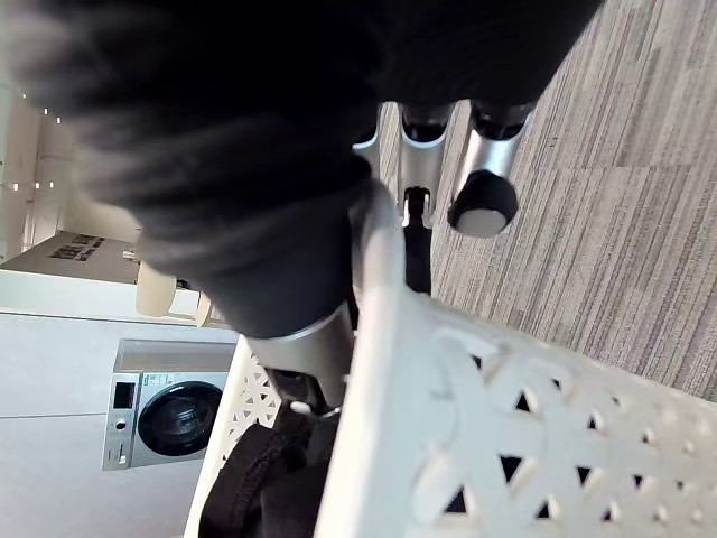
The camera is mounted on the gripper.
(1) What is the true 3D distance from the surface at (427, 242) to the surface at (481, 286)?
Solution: 0.823 metres.
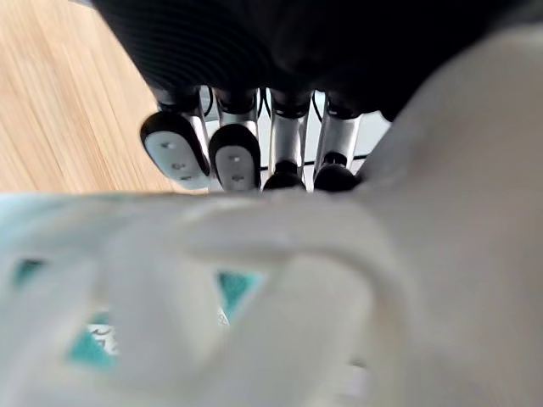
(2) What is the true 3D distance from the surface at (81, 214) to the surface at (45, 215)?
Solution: 0.008 metres.
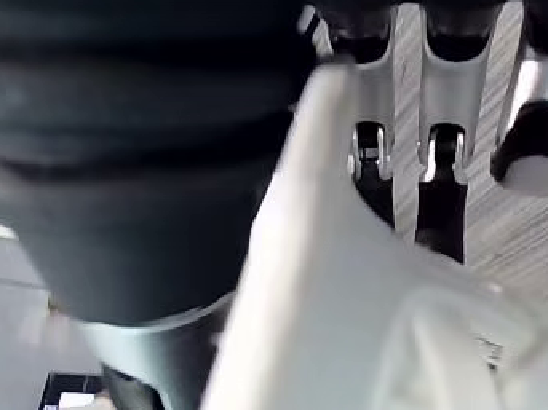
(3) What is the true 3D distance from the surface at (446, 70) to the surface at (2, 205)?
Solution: 0.091 metres.
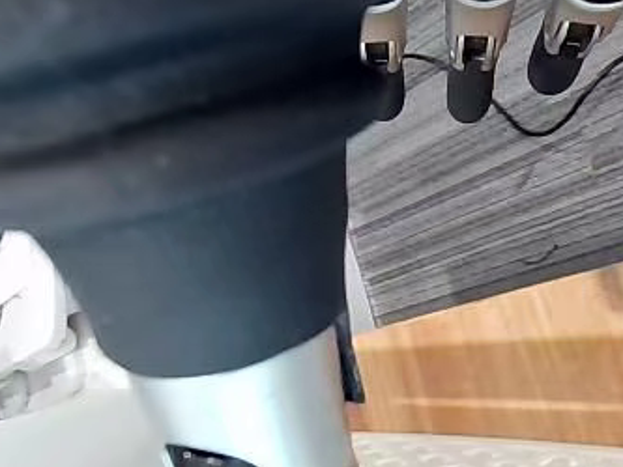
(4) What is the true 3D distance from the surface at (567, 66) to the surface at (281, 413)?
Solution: 0.149 metres.
